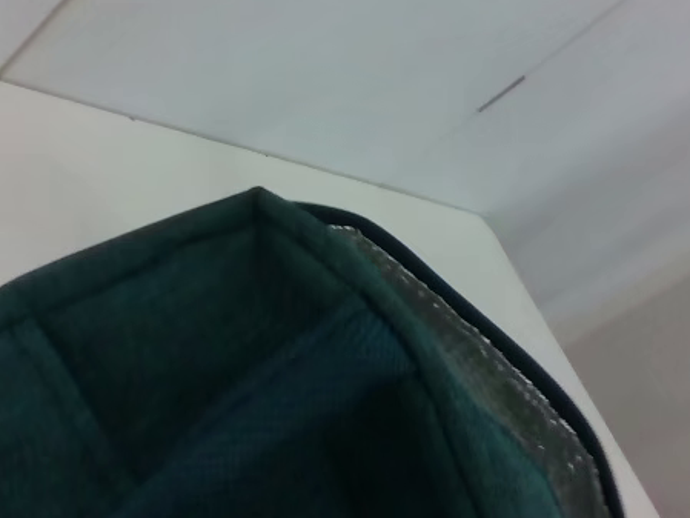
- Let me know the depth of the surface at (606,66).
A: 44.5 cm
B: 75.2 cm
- B: 75.2 cm
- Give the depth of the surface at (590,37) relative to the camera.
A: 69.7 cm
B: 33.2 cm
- A: 69.7 cm
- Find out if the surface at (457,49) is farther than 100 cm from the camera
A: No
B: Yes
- A: No
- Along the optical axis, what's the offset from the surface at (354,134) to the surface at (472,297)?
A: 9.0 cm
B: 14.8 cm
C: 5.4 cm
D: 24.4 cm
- B: 14.8 cm
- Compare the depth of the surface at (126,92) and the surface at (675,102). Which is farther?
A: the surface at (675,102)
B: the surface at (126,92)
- A: the surface at (675,102)
